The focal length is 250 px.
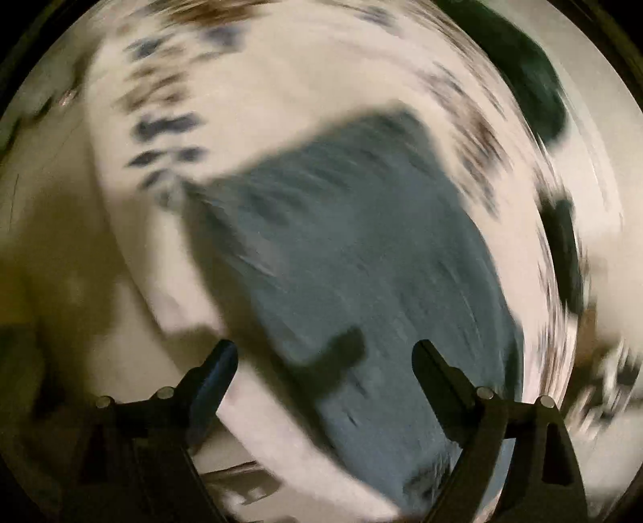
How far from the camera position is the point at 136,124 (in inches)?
4.31
